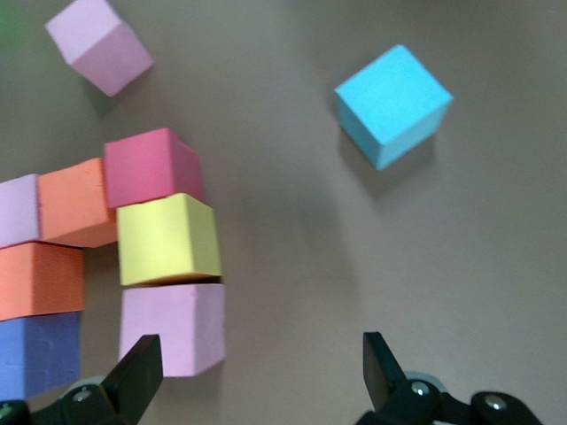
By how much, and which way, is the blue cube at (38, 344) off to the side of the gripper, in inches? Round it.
left by 8 inches
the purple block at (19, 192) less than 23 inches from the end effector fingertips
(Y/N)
Y
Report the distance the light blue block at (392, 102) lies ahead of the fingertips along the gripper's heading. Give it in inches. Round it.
4 inches
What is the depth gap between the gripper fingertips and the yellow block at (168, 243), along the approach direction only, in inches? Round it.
4 inches
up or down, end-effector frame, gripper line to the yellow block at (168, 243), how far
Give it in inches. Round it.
up by 1 inch
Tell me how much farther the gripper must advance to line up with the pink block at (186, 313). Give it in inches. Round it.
3 inches
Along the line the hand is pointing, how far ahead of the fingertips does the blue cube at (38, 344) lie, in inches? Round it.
5 inches
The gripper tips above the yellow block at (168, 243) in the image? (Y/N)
N
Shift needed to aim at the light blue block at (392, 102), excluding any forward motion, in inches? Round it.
right by 4 inches, up by 5 inches
